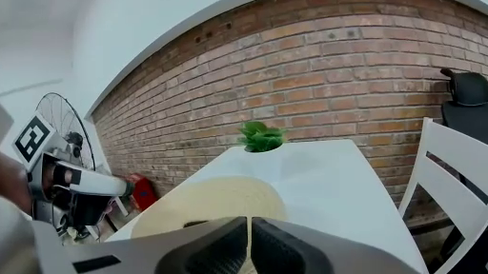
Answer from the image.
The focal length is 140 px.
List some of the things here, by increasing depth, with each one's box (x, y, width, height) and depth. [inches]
1. green potted plant: [238, 121, 47, 31], 14.1 in
2. red bag: [127, 173, 30, 38], 50.2 in

